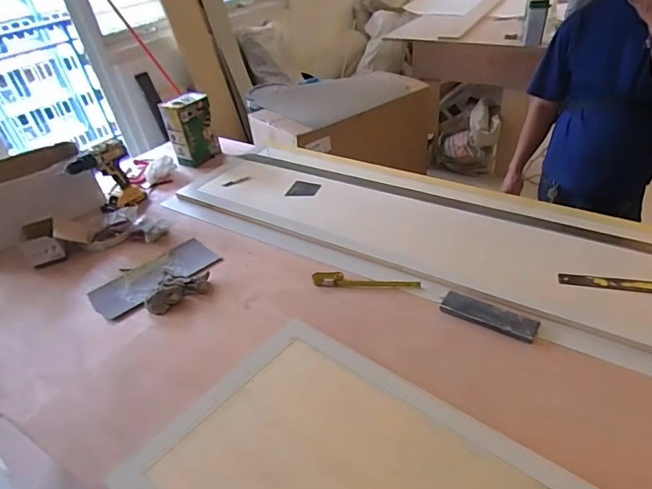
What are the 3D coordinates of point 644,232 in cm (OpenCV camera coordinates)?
(93.9, -3.6, 121.9)

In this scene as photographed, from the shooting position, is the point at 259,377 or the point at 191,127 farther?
the point at 191,127

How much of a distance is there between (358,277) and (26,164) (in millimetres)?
1176

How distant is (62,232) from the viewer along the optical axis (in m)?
1.404

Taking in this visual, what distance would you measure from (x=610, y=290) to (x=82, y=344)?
1.240 meters

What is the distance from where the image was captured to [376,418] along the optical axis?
2.562 ft

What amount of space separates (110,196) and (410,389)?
1253 mm

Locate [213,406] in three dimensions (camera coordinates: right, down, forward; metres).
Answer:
(-0.211, 0.311, 0.838)

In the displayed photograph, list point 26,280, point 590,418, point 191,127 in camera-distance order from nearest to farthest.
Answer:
point 590,418, point 26,280, point 191,127

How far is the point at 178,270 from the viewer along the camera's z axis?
124.9 cm

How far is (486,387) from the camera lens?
2.597ft

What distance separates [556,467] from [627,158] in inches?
41.84

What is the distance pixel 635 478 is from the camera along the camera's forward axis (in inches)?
24.15

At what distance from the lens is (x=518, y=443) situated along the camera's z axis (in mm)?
717

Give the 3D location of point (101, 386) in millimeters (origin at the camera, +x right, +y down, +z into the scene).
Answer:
(-465, 301, 944)

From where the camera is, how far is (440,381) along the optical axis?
82.2 cm

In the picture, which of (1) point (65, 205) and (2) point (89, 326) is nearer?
(2) point (89, 326)

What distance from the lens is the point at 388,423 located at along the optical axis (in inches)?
30.28

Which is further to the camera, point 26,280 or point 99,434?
point 26,280

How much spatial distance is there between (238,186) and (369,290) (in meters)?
0.737

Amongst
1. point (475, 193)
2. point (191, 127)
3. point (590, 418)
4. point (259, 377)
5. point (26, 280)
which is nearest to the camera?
point (590, 418)

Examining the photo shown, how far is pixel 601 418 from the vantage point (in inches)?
27.12

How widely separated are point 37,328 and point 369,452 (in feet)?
2.923
